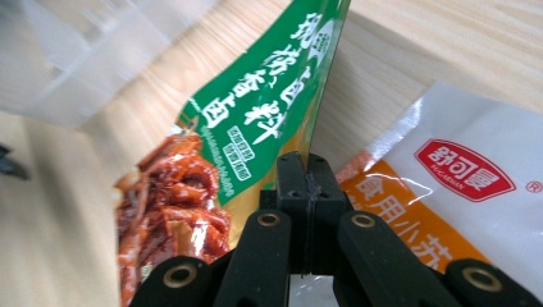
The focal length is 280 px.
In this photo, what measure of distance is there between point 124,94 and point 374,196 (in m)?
0.248

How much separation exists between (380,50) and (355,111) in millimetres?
50

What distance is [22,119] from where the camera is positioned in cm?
31.6

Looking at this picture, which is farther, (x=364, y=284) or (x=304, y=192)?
(x=304, y=192)

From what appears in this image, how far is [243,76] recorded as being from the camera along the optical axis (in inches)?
7.31

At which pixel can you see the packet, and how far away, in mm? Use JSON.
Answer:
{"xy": [256, 120], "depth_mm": 165}

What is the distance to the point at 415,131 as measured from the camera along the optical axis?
0.545 feet

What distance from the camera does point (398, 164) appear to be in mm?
151

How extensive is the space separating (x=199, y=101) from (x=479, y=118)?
0.549 ft

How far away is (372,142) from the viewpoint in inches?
6.88

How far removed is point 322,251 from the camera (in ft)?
0.251

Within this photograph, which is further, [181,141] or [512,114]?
[181,141]

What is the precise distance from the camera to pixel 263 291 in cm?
4.8

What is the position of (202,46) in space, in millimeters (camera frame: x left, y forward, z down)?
(63, 258, -99)

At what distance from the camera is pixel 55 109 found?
25.0 cm

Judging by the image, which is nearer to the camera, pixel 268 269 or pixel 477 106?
pixel 268 269

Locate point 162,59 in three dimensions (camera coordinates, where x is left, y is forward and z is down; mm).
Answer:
(106, 271, -92)

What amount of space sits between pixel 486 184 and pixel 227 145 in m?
0.131
